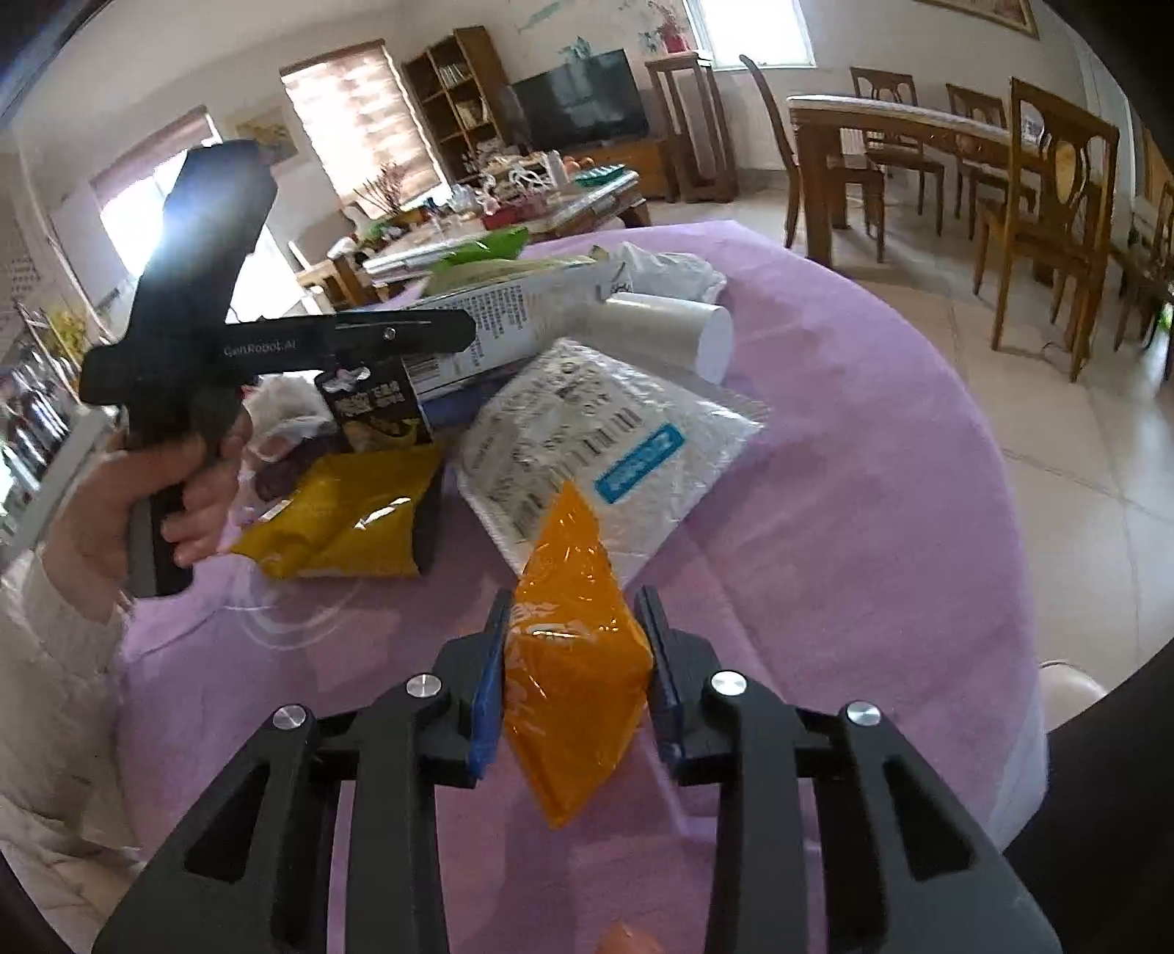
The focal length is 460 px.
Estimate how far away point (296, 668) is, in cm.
15.9
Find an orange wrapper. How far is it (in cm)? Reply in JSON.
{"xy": [569, 661], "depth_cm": 8.7}
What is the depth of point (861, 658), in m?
0.098
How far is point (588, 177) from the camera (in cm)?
167.5
